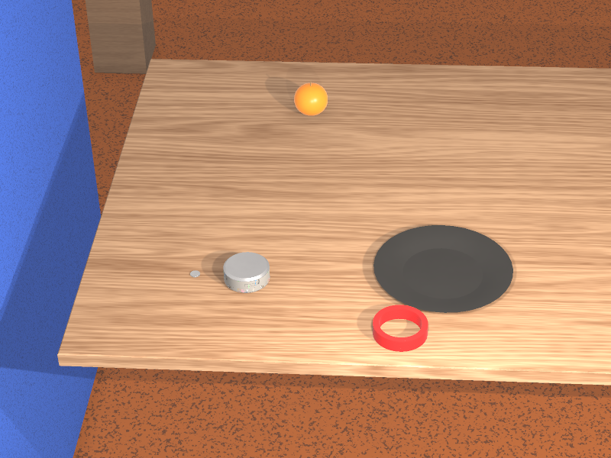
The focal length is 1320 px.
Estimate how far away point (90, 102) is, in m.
4.459
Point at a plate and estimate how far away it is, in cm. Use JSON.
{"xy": [443, 269], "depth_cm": 245.4}
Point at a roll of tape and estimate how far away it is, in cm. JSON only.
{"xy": [396, 341], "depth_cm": 226.9}
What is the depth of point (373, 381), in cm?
336.6
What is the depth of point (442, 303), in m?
2.367
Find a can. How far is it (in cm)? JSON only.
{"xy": [246, 272], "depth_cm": 240.6}
